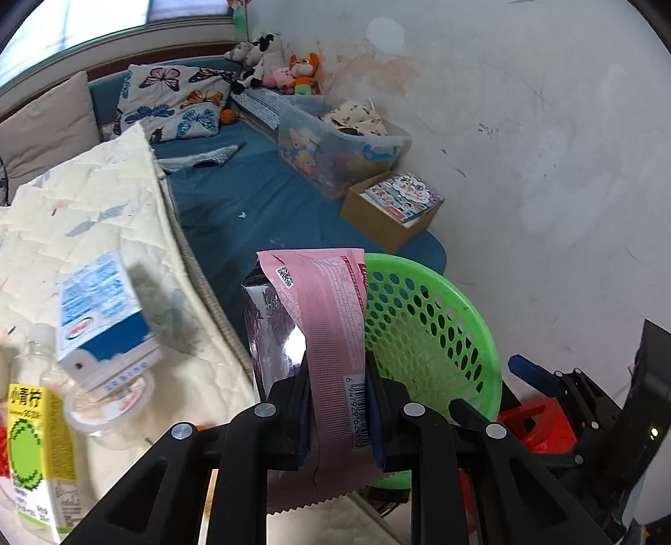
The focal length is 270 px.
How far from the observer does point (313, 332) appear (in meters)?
0.10

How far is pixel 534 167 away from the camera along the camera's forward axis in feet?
1.83

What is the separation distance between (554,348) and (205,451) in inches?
37.81

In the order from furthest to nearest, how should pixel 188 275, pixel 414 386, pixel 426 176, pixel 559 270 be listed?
pixel 426 176
pixel 559 270
pixel 414 386
pixel 188 275

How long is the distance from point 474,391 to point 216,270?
57.1cm

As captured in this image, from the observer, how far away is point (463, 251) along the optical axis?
2.741ft

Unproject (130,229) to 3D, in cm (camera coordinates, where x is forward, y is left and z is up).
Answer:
(23.1, 21.9, 5.0)

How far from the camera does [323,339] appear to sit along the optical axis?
102 mm

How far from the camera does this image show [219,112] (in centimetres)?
111.2

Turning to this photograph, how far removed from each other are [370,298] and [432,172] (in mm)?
643

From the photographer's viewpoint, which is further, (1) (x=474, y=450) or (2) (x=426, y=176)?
(2) (x=426, y=176)

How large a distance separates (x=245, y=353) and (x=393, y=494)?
0.934 feet

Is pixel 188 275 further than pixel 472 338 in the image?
No

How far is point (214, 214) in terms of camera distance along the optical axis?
710 mm

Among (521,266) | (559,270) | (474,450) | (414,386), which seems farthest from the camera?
(521,266)

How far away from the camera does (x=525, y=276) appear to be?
683 mm

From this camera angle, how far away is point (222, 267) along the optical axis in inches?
23.86

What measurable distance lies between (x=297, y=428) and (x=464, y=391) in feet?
1.01

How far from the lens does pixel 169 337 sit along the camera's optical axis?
17.4cm

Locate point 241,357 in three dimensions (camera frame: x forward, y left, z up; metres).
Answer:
(0.191, 0.071, -0.063)

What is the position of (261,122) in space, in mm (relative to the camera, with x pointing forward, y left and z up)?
(1061, 328, 677)

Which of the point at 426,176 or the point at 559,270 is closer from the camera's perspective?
the point at 559,270
